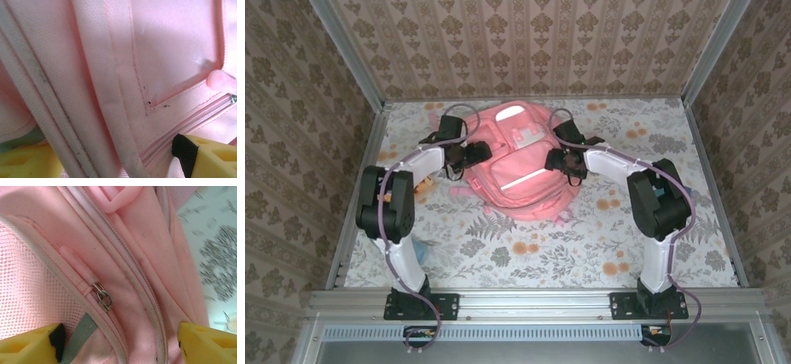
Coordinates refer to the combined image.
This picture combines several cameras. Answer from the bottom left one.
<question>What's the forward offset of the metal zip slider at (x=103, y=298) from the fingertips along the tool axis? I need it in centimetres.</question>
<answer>Approx. 0.5cm</answer>
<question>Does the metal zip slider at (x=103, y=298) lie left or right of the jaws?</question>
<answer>Left</answer>
